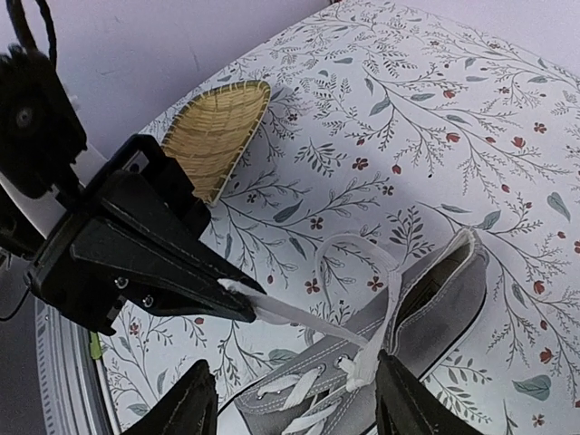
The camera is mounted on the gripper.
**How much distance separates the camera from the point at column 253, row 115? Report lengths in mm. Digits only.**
399

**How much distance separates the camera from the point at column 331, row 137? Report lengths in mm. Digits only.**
347

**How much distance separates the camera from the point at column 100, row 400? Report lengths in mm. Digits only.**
286

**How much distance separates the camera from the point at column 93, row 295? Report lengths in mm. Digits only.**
124

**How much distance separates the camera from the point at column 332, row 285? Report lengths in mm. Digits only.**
259

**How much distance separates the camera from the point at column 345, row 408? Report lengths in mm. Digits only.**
164

